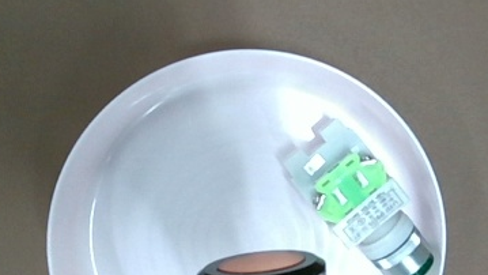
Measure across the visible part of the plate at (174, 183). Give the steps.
Actual size ≈ 18.1 cm
Edge pixels: (48, 237), (443, 205)
Size in the image = √((443 − 48)² + (237 − 205)²) = 396 px
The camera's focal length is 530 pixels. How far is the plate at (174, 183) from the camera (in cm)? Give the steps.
Distance from the camera = focal length × actual size ÷ size in the image = 530 × 18.1 ÷ 396 = 24.2 cm
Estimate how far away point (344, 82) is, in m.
0.236
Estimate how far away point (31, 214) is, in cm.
24.6
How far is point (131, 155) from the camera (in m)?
0.243
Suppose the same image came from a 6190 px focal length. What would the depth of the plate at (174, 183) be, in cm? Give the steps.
Distance from the camera = focal length × actual size ÷ size in the image = 6190 × 18.1 ÷ 396 = 282.9 cm
